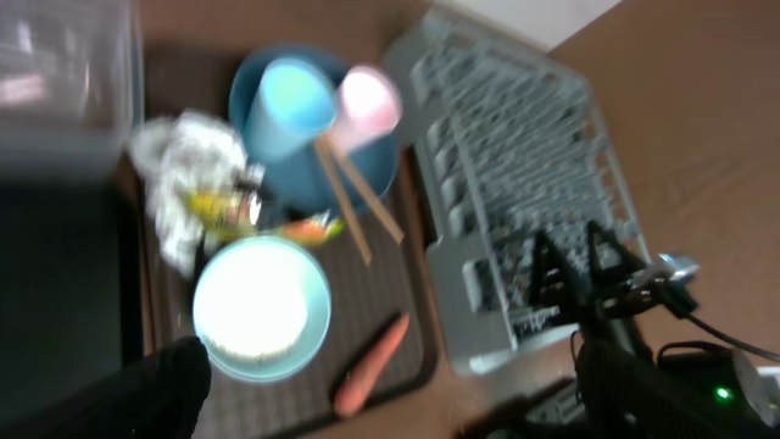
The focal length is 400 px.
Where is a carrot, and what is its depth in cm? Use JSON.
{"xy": [354, 392], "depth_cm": 38.8}
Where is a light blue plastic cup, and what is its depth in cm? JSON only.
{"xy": [294, 104], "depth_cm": 40.7}
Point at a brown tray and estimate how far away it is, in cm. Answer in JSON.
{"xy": [280, 409], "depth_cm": 36.4}
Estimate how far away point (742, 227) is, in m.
0.763
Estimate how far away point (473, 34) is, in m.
0.614
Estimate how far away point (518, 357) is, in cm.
58.9
